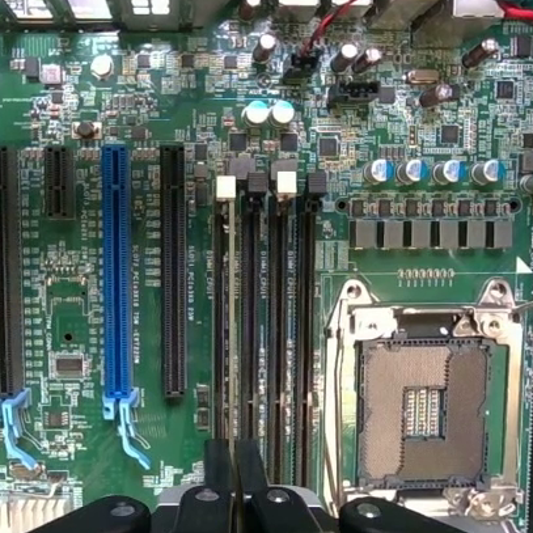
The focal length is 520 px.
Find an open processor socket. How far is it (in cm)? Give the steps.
Position in the image: (426, 393)
Opposite edges: (325, 396), (520, 399)
Apparent span = √((520 − 325)² + (399 − 396)²) = 195 px
Actual span ≈ 7.8 cm
Depth = focal length × actual span / apparent span = 520 × 7.8 / 195 = 20.8 cm
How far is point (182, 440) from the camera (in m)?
0.198
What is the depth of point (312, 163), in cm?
19.3
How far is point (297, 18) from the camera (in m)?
0.185
